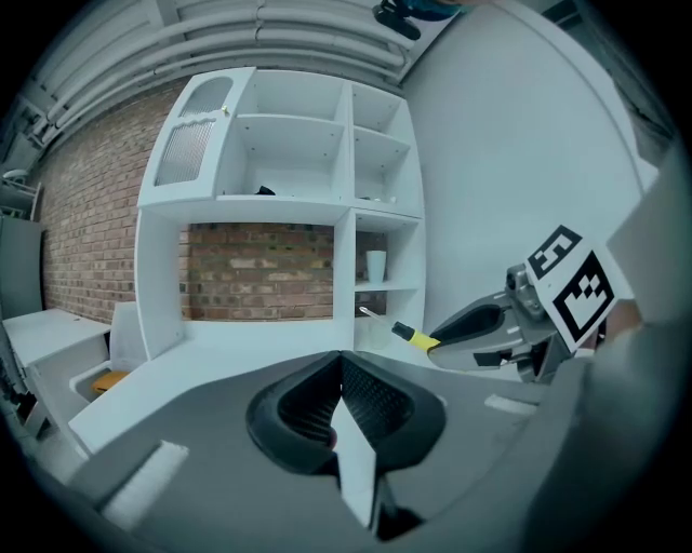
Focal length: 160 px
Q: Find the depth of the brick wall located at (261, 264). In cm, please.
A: The camera is 71.3 centimetres from the brick wall located at (261, 264).
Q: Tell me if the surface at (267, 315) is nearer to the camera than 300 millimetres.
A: no
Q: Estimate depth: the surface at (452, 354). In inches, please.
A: That's 5.5 inches.
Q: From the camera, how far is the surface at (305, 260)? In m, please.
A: The depth is 0.775 metres.
